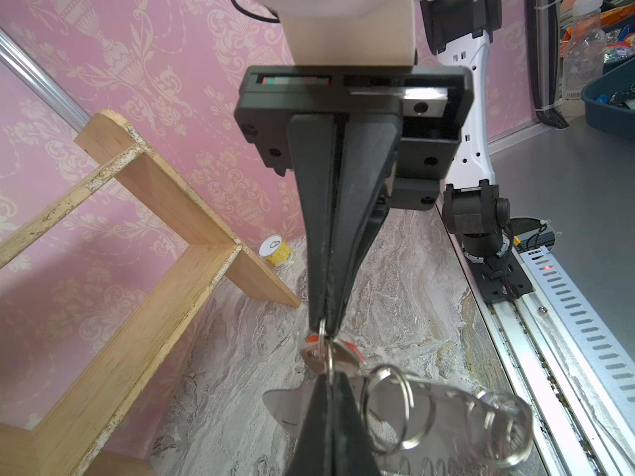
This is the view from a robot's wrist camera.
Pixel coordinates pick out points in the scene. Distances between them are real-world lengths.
<question>distance between point column 576, row 304 and point column 395, row 119?</question>
<answer>43.2 cm</answer>
<question>distance from camera to point column 412, row 287?</question>
<answer>50.5 cm</answer>
<question>camera to point column 483, row 70 distance pls</question>
<answer>34.5 cm</answer>
<question>How much farther than point column 251, row 137 is point column 576, row 304 from the camera?</question>
<answer>22.0 cm</answer>
<question>Point column 33, row 379 closer than point column 476, row 23? (yes/no)</question>
<answer>No</answer>
